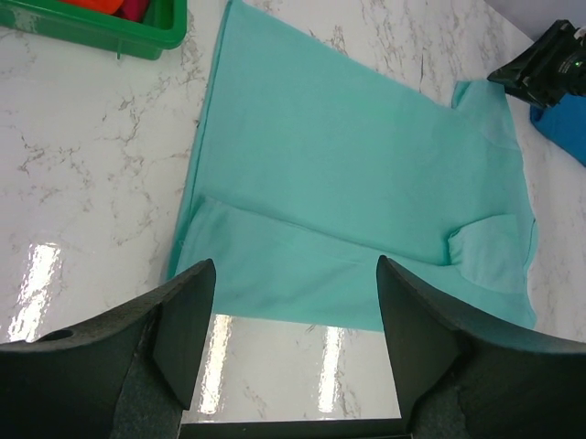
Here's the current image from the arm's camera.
### How far do the fingertips need to slide left or right to match up with the mint-teal t-shirt seen at 366,165? A rough figure will do.
right 91mm

### Am I to the right of the green plastic crate seen at 92,31, meaning I should slide left?
yes

### Is the gripper going to be short of the green plastic crate seen at 92,31 even after moving 290mm in the direction it points?
no

### In the approach direction, what's the distance between the fingertips and the mint-teal t-shirt seen at 366,165? A rough figure will do.
270mm

